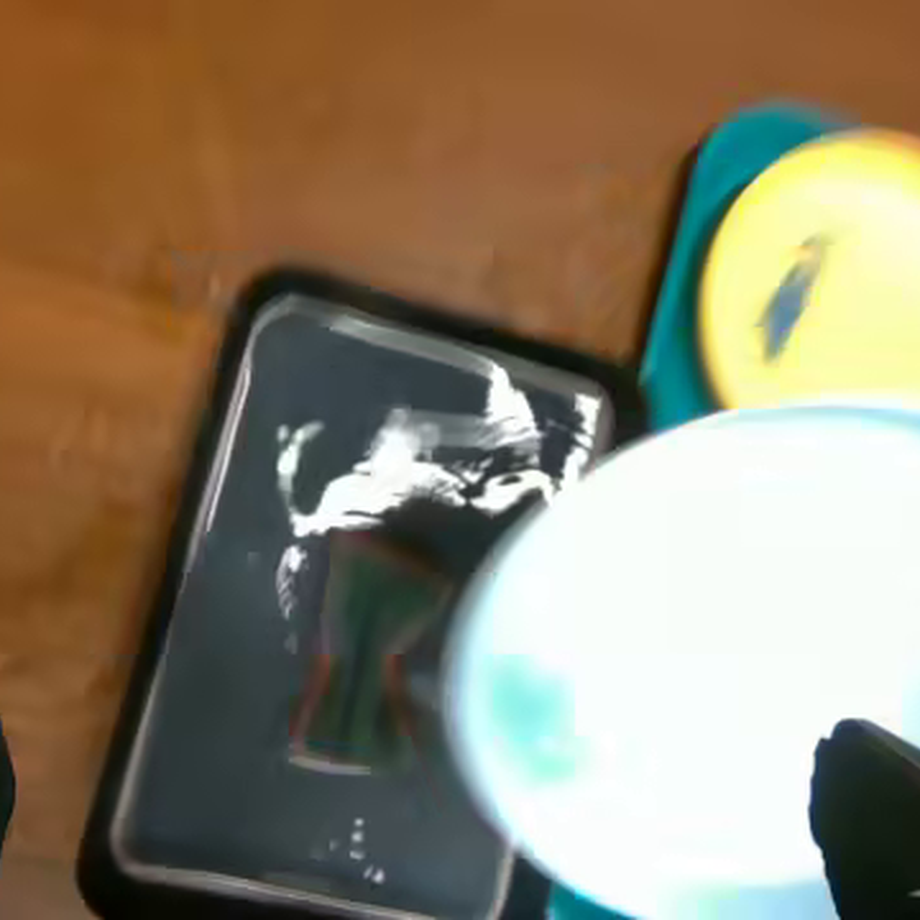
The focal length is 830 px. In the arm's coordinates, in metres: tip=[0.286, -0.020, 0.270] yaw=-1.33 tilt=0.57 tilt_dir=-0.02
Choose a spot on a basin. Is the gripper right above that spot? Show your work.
Basin: pixel (208, 589)
Going straight down, the gripper lands at: (307, 594)
Offset right in the picture ≈ -0.043 m
Offset up in the picture ≈ 0.002 m
Picture right, in the arm's axes = (cos(yaw), sin(yaw)) = (cos(-1.33), sin(-1.33)) = (0.238, -0.971)
Picture up, in the arm's axes = (-sin(yaw), cos(yaw)) = (0.971, 0.238)
Move = offset right × picture right + offset up × picture up = -0.043 × (0.238, -0.971) + 0.002 × (0.971, 0.238) = (-0.008, 0.042) m
Target = tip + move = (0.286, -0.020) + (-0.008, 0.042) = (0.278, 0.022) m
Length of the move = √((-0.008)² + 0.042²) = 0.043 m
Lined up (within 0.02 m)? 0.043 ≥ 0.02, so no
